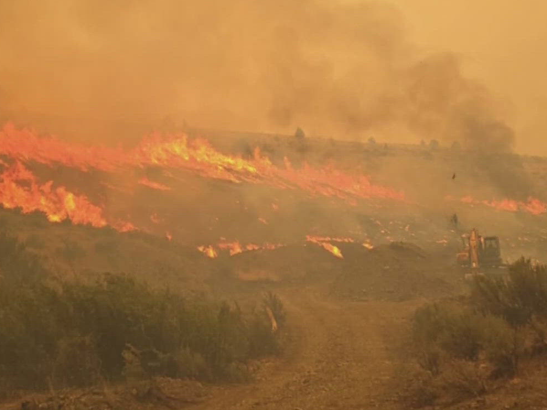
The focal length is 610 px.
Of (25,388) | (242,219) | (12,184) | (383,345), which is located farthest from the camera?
(242,219)

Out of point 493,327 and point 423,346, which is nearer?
point 493,327

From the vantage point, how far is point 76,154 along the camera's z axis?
4483 centimetres

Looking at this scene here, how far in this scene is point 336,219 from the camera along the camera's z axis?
4965cm

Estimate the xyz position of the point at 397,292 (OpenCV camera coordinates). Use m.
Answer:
(5.45, 3.82, 27.30)

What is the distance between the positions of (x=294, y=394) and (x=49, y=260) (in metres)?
18.9

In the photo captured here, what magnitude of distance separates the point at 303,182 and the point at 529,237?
66.7 ft

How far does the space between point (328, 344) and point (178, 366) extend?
6.16 metres

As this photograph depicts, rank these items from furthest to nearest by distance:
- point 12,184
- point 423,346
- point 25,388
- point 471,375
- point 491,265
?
point 12,184, point 491,265, point 423,346, point 25,388, point 471,375

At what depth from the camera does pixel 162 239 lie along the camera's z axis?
1398 inches

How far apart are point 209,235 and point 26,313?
3010 centimetres

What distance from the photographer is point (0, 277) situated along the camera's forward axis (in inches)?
822

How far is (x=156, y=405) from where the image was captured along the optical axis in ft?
32.9

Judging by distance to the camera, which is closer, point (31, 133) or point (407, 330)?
point (407, 330)

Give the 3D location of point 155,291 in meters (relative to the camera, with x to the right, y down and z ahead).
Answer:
(-2.66, 1.95, 13.74)

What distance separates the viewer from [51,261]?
26.7 m

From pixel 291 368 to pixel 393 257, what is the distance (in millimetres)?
18983

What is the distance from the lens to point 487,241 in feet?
104

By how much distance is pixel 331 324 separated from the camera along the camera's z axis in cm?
2043

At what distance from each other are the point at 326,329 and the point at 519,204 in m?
42.0

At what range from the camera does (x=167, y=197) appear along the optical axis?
145 feet

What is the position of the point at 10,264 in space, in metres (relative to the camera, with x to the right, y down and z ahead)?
(-10.07, 2.28, 22.98)
